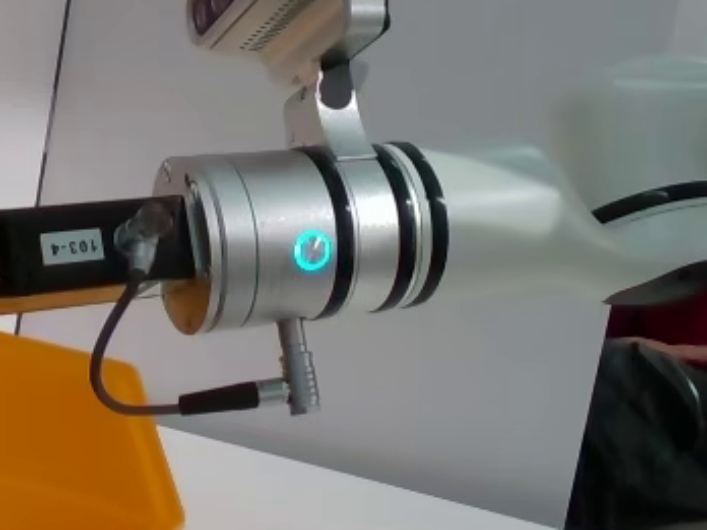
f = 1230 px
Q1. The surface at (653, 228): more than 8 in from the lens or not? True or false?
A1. True.

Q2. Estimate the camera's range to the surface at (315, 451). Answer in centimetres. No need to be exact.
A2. About 85 cm.

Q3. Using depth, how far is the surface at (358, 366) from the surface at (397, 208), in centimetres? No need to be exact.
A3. About 44 cm.

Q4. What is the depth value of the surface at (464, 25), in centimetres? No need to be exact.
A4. About 80 cm.

